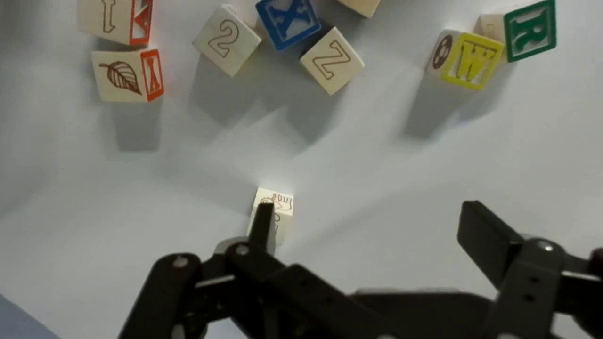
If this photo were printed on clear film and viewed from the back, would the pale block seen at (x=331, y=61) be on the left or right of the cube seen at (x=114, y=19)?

left

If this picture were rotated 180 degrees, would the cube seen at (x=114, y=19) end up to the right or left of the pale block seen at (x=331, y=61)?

right

